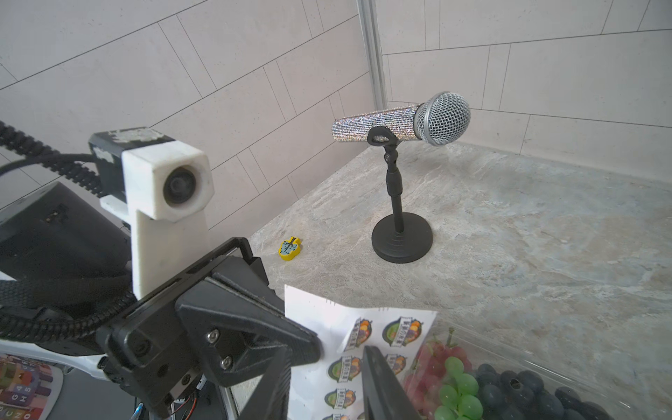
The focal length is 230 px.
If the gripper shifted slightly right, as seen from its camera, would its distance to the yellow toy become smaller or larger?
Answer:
Larger
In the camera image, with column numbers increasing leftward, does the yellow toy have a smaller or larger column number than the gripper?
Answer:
Larger
